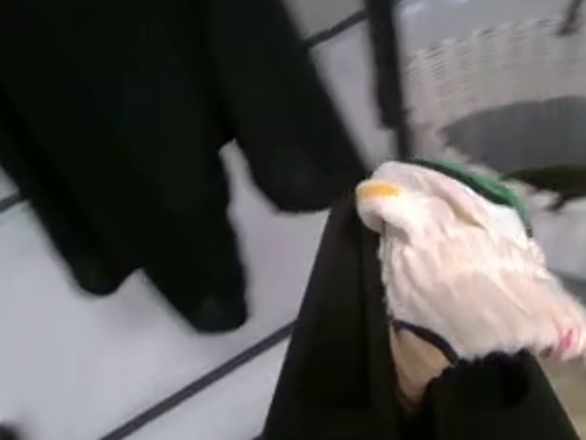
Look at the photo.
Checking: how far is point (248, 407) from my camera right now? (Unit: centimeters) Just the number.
110.2
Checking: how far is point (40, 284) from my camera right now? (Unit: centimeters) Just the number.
133.2
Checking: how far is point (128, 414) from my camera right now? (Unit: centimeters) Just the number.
113.5
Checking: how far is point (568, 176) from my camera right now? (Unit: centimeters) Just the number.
105.9
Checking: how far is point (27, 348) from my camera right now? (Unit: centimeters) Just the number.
125.1
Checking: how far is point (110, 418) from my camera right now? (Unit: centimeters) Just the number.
114.0
